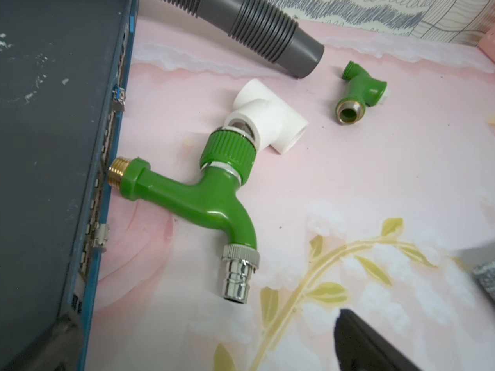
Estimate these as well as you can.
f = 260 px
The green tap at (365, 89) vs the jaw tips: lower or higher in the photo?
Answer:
In the photo, the green tap at (365, 89) appears higher than the jaw tips.
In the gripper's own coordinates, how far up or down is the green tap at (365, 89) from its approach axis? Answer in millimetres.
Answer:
Move 38 mm up.
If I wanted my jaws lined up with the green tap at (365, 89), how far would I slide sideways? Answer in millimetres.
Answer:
Approximately 174 mm right.
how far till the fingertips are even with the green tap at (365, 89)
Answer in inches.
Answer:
I'd say 9.4 in.
